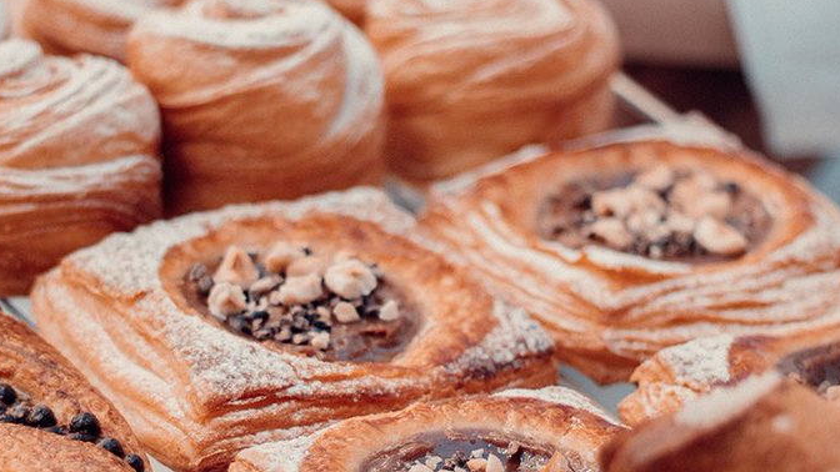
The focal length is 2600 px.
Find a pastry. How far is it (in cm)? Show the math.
Position in the image: (280, 324)
Endpoints: (41, 327), (531, 324)
Apparent size = √((531 - 41)² + (327 - 324)²) = 490 px
Actual size ≈ 11.8 cm
Depth = focal length · actual size / apparent size = 2600 · 11.8 / 490 = 62.6 cm
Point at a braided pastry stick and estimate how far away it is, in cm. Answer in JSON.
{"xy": [19, 427], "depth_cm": 57.8}
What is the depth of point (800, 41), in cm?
75.9
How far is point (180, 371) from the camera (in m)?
0.601
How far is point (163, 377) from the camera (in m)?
0.607
